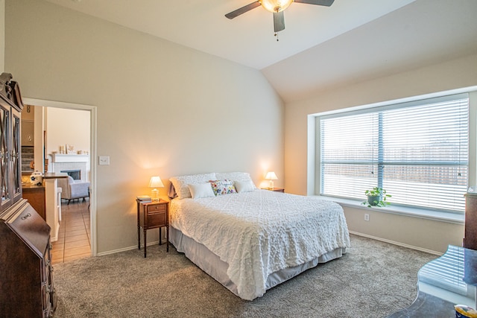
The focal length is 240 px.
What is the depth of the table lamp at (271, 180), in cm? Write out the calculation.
Endpoints: (271, 171), (271, 190)
Real size ≈ 39.4 cm
Apparent size = 190 − 171 = 19 px
Depth = focal length × real size / apparent size = 240 × 39.4 / 19 = 497.7 cm
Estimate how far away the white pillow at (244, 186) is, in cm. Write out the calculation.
Endpoints: (234, 187), (254, 185)
Real size ≈ 34.1 cm
Apparent size = √((254 − 234)² + (187 − 185)²) = 20 px
Depth = focal length × real size / apparent size = 240 × 34.1 / 20 = 409.2 cm
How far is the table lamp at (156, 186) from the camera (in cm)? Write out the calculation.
Endpoints: (153, 176), (157, 201)
Real size ≈ 37.2 cm
Apparent size = √((157 − 153)² + (201 − 176)²) = 25 px
Depth = focal length × real size / apparent size = 240 × 37.2 / 25 = 357.1 cm
